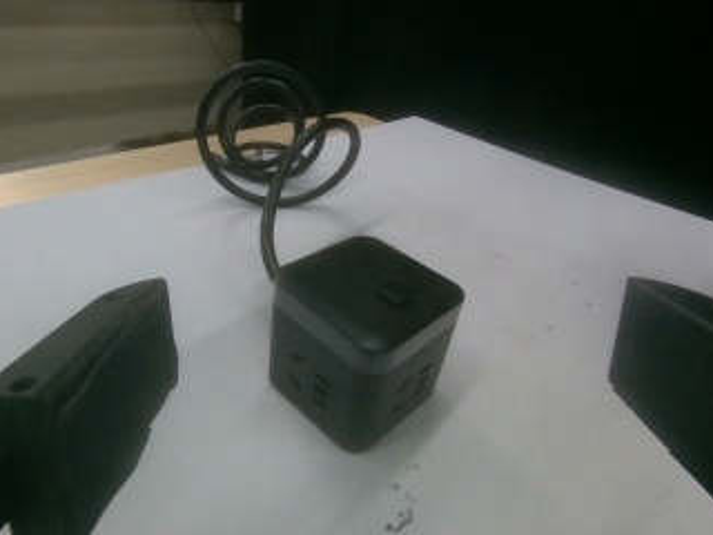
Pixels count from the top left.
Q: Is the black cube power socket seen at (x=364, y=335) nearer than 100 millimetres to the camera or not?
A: No.
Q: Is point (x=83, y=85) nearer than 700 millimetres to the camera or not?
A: No.
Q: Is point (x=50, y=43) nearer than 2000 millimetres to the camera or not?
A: Yes.
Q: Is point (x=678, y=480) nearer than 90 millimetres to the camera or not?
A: No.
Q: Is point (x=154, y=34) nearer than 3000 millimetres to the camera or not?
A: Yes.
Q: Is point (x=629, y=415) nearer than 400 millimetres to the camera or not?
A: Yes.
